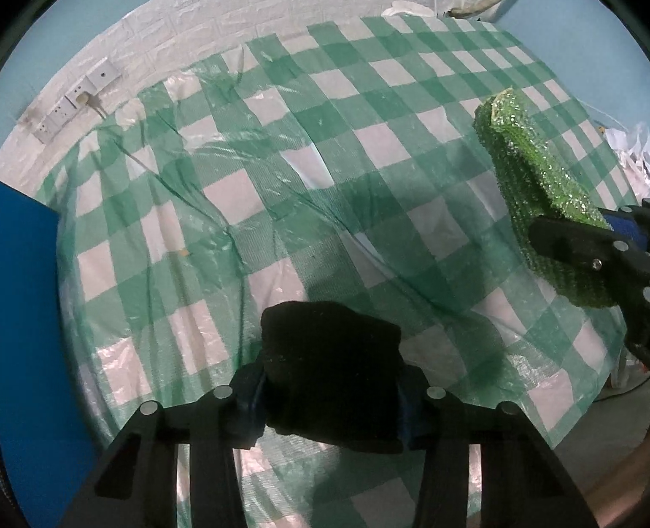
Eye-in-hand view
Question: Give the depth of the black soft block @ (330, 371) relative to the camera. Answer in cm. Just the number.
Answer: 8.4

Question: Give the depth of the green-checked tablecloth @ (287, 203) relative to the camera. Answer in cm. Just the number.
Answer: 14.8

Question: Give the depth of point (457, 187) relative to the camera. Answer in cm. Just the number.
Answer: 15.5

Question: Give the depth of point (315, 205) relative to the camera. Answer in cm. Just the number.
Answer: 14.8

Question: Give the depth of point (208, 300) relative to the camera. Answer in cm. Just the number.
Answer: 13.1

